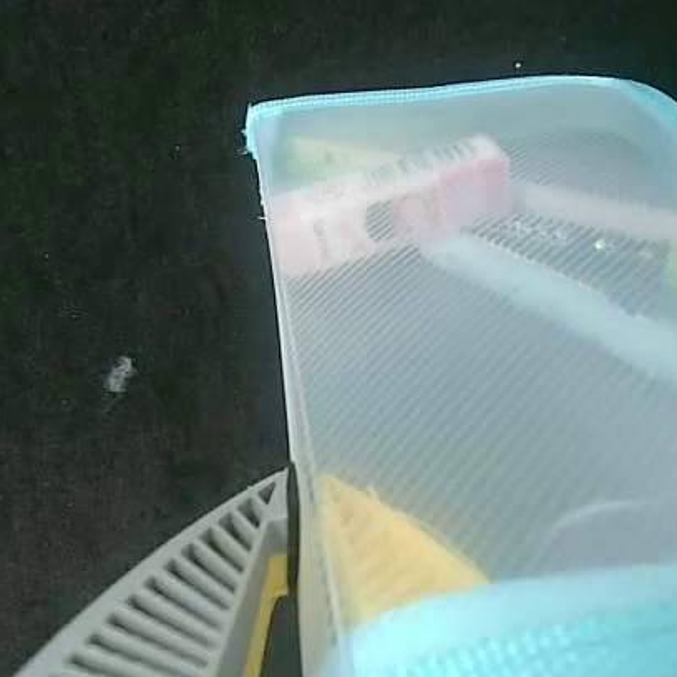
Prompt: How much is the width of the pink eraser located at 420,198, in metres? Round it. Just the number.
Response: 0.02

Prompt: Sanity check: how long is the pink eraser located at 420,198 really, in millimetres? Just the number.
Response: 72

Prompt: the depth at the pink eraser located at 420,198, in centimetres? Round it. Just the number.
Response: 22

